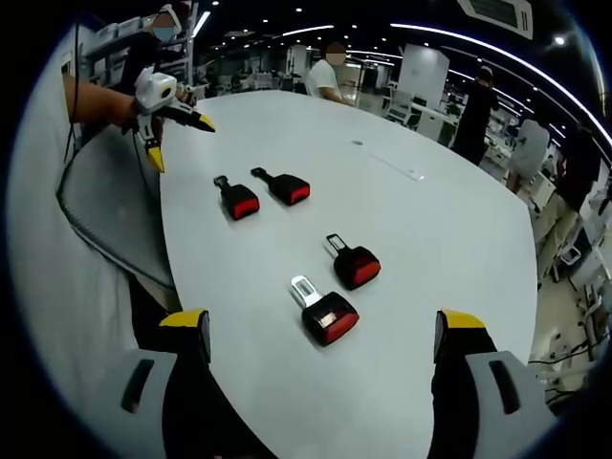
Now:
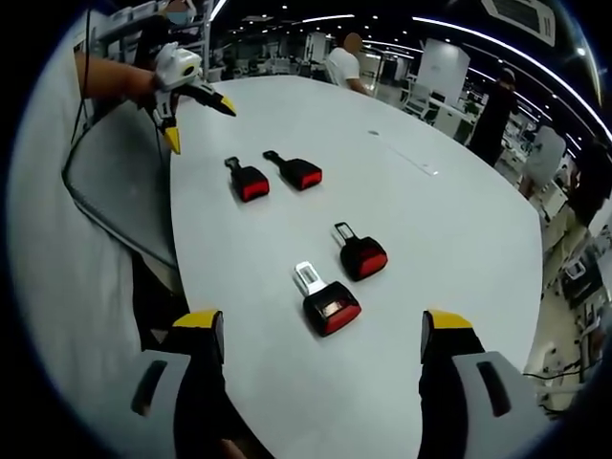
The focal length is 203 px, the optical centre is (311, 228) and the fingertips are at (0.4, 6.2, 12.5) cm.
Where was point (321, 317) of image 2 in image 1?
[320, 327]
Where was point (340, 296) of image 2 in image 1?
[338, 306]
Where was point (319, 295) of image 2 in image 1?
[317, 307]
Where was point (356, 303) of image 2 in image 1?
[353, 311]
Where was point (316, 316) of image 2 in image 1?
[316, 326]
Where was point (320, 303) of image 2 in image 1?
[318, 314]
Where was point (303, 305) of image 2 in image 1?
[302, 317]
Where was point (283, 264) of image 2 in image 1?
[278, 279]
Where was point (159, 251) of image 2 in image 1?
[154, 272]
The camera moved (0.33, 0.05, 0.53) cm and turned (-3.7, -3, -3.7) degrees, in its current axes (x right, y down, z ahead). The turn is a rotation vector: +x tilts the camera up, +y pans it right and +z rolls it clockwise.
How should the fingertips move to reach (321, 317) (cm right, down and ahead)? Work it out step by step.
Match in image 1: (320, 327)
Lens distortion: small
Without the rotation = (320, 327) rotated by (3.7, 3, 3.7) degrees = (324, 312)
Disparity in y = 312 - 317 = -5 px, too small to triangulate
Estimated depth ≈ 18.9 cm
Right of the camera ≈ 1.0 cm
Down from the camera ≈ 8.9 cm
From the fingertips = (right, down, depth) - fingertips = (1.0, 8.9, 18.9) - (0.4, 6.2, 12.5) = (0.6, 2.7, 6.4) cm
Is that point where the fingertips would close? no
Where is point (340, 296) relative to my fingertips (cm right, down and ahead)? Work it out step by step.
Match in image 1: (338, 306)
Lens distortion: small
Without the rotation = (338, 306) rotated by (3.7, 3, 3.7) degrees = (344, 294)
Disparity in x = 344 - 340 = 4 px, too small to triangulate
Estimated depth ≈ 20.3 cm
Right of the camera ≈ 3.1 cm
Down from the camera ≈ 7.2 cm
From the fingertips = (right, down, depth) - fingertips = (3.1, 7.2, 20.3) - (0.4, 6.2, 12.5) = (2.7, 1.0, 7.8) cm
Is that point where the fingertips would close? no
